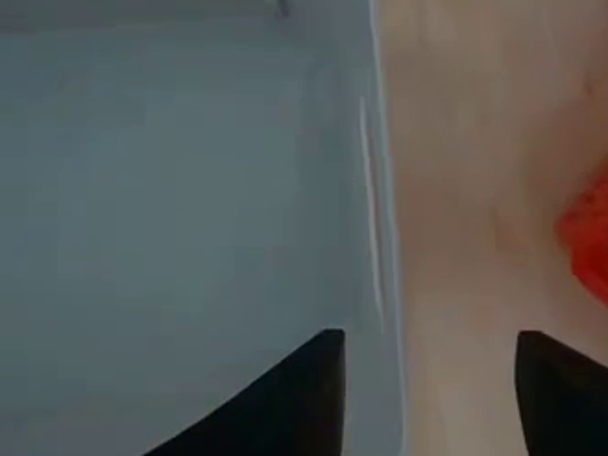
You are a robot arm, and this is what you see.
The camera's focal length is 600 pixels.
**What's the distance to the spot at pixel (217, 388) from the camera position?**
I'd estimate 20.5cm.

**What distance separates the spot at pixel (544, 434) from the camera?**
Close to 8.6cm.

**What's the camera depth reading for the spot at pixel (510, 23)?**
Roughly 19.0cm.

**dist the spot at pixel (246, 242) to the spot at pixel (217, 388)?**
I'd say 5.1cm.

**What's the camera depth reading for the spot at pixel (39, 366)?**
Around 20.4cm.

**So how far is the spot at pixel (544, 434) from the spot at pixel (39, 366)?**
16.9cm

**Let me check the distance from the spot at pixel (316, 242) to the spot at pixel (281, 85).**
Approximately 5.1cm.

